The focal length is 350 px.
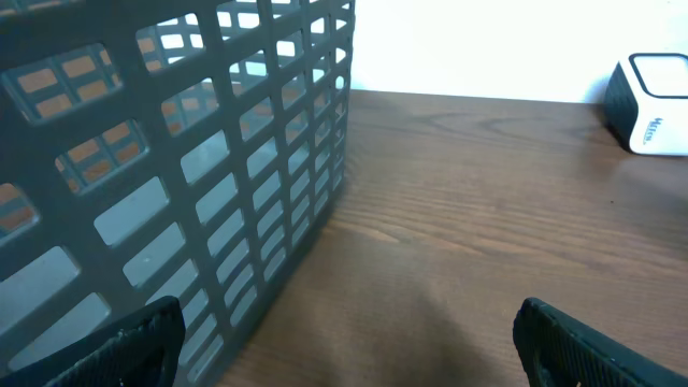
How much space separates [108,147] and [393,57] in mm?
422

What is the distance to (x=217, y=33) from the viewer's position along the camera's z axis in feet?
0.42

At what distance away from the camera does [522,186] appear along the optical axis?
0.38 meters

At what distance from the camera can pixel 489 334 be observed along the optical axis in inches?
9.86

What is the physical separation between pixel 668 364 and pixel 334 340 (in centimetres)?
22.2

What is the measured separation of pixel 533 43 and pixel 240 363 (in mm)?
551

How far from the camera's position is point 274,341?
254 millimetres

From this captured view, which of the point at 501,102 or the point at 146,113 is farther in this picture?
the point at 501,102

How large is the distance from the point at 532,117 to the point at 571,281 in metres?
0.30

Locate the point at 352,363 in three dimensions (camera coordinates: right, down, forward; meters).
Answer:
(0.004, 0.116, 0.238)

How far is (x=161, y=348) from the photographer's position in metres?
0.09

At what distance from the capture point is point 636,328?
249 mm

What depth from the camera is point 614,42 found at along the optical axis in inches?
18.91

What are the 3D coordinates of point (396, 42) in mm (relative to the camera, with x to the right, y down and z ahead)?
(79, -239, 550)

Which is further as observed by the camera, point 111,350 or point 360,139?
point 360,139

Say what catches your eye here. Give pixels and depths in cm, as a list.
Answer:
- scanner (650, 105): 39.3 cm

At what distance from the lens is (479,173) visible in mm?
403

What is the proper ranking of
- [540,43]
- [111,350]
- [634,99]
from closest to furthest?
[111,350]
[634,99]
[540,43]
